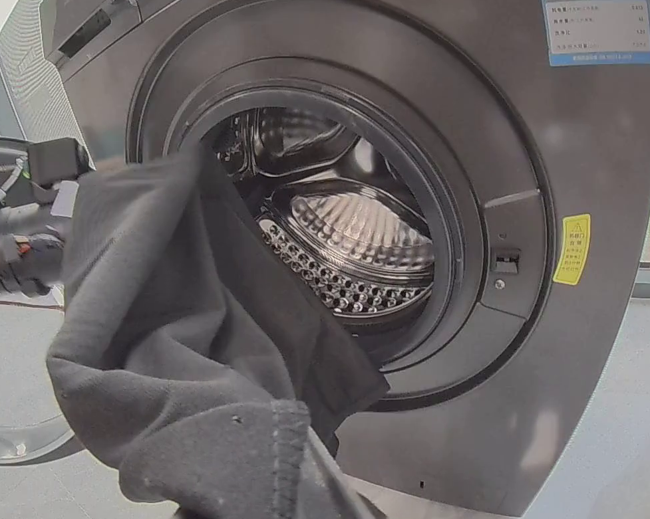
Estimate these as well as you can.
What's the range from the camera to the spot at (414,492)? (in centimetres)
About 50 cm from the camera.
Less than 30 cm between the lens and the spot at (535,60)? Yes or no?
Yes.
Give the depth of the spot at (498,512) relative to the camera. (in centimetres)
It's roughly 44 cm from the lens.
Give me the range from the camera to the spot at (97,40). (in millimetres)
278 mm from the camera.
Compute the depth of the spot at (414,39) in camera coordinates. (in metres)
Close to 0.19 m.
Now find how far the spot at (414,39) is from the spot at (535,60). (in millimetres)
Roughly 73 mm in a straight line.
